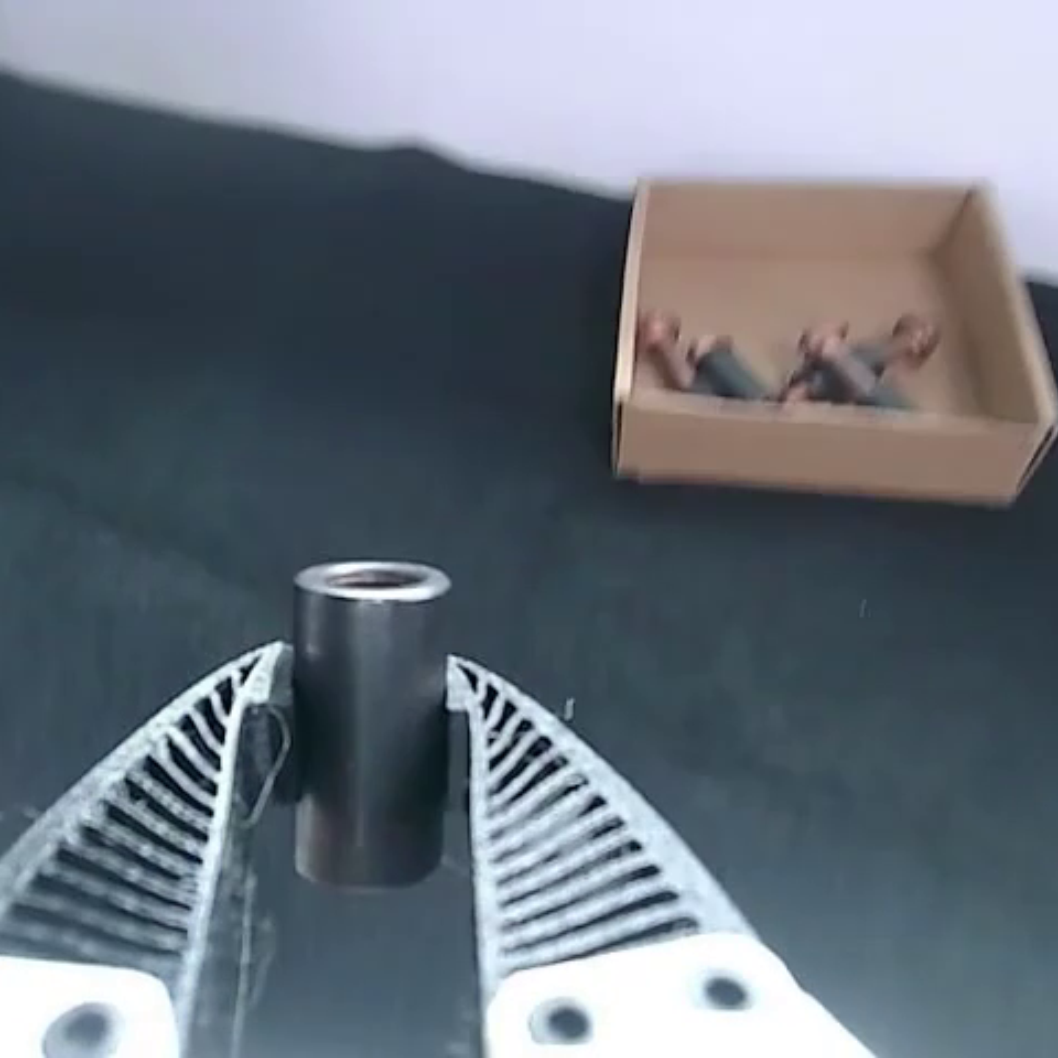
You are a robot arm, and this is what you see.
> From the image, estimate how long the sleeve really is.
1.6 in.
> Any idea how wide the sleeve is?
0.7 in.
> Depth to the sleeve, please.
4.7 in.
